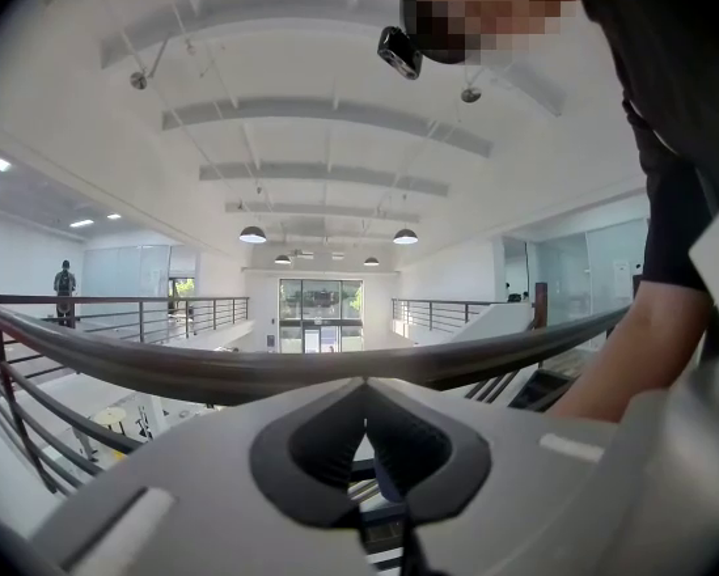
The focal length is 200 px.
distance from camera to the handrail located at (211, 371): 0.8 feet
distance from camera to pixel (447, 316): 14.9 feet
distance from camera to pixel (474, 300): 12.2 feet
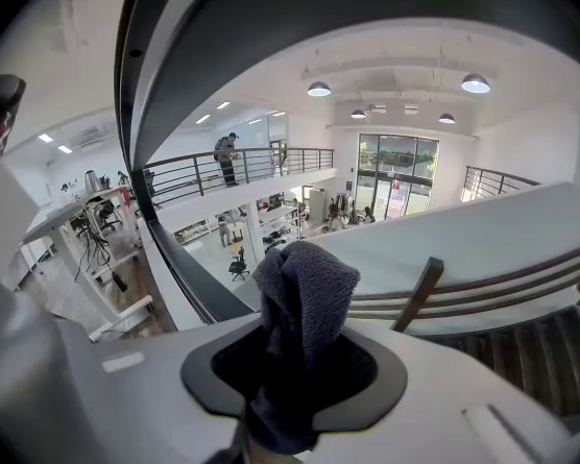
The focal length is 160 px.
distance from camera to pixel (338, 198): 24.8 feet
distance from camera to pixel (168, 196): 8.9 feet
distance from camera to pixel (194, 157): 8.8 feet
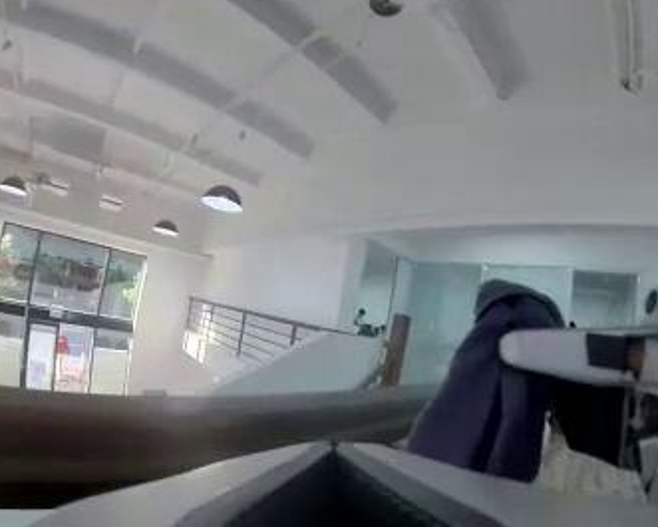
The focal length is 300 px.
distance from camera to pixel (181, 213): 21.8 feet
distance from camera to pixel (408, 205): 10.3 feet
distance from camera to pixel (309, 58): 8.9 feet
